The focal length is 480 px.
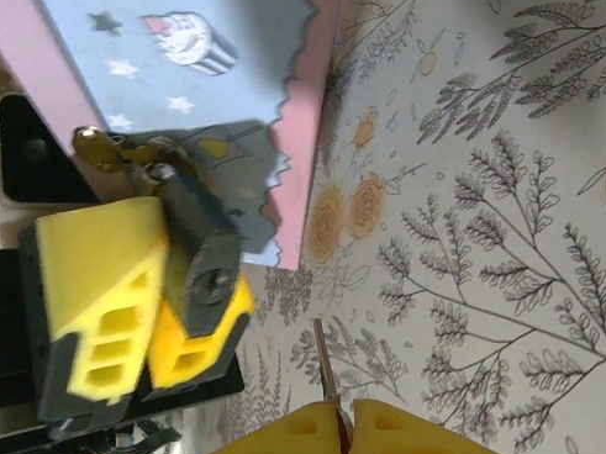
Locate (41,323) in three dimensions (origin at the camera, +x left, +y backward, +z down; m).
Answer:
(0.071, -0.134, 0.026)

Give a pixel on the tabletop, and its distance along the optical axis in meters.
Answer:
(531, 258), 0.123 meters

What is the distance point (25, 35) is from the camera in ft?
0.345

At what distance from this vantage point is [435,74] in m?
0.179

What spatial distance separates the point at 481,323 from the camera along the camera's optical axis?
136 millimetres

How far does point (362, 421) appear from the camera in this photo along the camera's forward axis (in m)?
0.079

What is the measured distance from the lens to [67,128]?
127mm

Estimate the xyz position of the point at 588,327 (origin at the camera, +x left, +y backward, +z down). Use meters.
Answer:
(-0.065, -0.105, 0.023)

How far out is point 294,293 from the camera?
27.6 centimetres

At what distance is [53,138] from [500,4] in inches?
6.57

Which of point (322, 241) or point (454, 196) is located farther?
point (322, 241)

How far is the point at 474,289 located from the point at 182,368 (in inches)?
3.77

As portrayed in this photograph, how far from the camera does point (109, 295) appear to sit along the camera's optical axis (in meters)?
0.121

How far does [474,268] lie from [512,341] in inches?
1.03

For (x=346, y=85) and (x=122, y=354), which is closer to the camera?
(x=122, y=354)

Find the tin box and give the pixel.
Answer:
[186, 35]

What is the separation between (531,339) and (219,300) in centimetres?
8.0

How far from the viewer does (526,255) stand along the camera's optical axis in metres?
0.125

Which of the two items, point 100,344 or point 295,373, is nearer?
point 100,344
